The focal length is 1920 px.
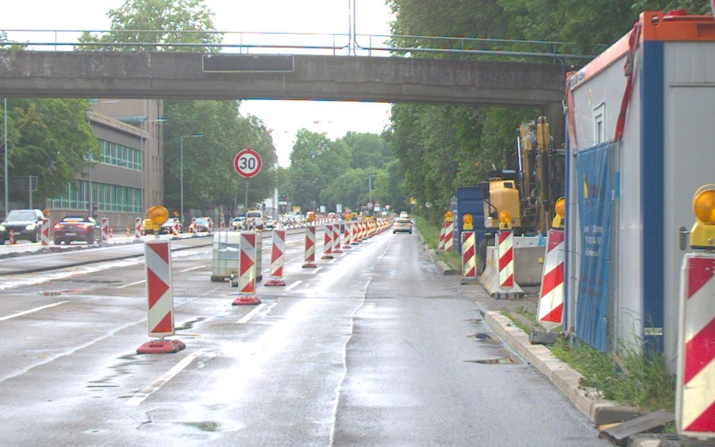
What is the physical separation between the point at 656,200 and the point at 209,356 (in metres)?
7.64

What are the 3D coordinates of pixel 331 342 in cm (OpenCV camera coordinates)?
(-31, 142, 2301)

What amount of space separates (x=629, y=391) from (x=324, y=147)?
27089 millimetres

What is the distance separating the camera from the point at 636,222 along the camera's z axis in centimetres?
1557

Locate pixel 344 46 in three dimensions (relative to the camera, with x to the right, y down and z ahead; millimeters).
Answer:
(-341, -4770, 52063)

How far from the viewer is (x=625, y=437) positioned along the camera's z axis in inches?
516

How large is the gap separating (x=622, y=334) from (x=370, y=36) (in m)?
36.6

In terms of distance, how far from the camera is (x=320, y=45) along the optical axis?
5219 cm

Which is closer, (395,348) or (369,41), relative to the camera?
(395,348)

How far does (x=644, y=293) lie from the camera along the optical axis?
50.5 ft

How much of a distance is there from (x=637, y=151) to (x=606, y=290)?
6.93 ft

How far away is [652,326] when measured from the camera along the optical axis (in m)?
14.7

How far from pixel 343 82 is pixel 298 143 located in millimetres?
11070

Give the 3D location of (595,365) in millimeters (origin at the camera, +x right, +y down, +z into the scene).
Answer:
(2130, 1269, 17207)

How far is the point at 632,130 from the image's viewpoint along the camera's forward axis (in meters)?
15.5

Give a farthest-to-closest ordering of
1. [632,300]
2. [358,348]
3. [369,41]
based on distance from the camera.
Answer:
[369,41] → [358,348] → [632,300]

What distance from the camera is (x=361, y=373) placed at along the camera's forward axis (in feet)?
61.6

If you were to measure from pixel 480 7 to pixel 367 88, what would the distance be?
58.4ft

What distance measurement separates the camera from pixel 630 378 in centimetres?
1512

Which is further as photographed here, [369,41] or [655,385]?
[369,41]

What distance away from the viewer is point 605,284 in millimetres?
17515

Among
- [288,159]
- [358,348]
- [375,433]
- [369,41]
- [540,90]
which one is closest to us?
[375,433]

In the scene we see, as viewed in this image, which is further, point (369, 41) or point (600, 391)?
point (369, 41)
